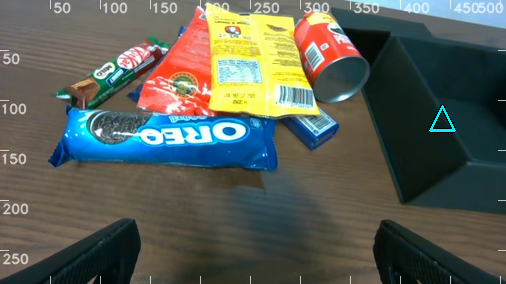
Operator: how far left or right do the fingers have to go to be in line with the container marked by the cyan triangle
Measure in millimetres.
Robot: Right by 157mm
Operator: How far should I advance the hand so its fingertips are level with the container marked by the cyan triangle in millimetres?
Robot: 128mm
